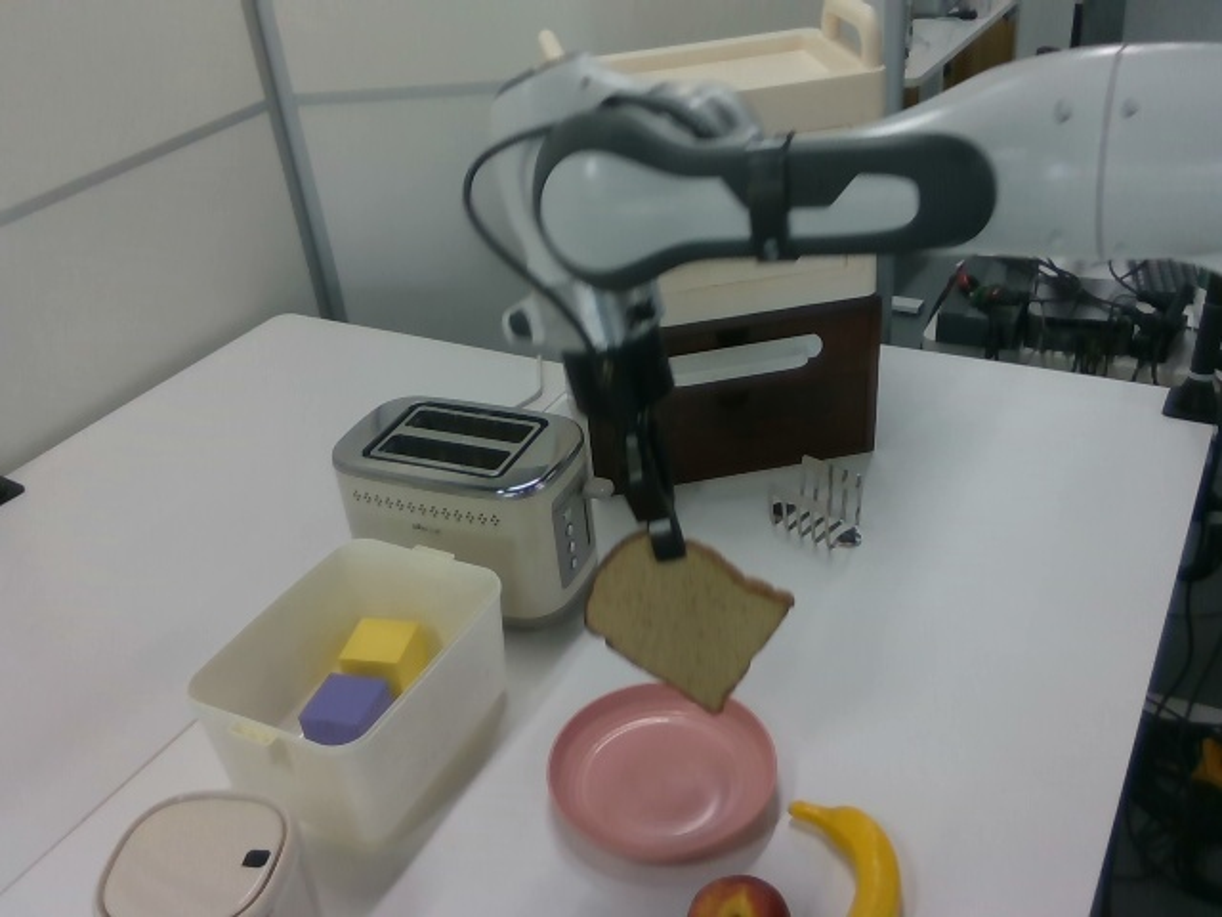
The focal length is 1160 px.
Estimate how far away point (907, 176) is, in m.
0.588
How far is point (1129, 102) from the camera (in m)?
0.570
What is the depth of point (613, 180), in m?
0.637
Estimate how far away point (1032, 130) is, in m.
0.584
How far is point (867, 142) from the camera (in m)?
0.597
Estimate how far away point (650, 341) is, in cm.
81.2
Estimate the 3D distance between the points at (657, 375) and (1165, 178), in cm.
35.5
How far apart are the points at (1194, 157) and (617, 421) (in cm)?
39.6
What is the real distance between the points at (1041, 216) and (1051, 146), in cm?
3.6
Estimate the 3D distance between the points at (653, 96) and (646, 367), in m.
0.187
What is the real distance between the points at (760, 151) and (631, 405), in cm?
24.6
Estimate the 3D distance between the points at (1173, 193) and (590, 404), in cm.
39.5
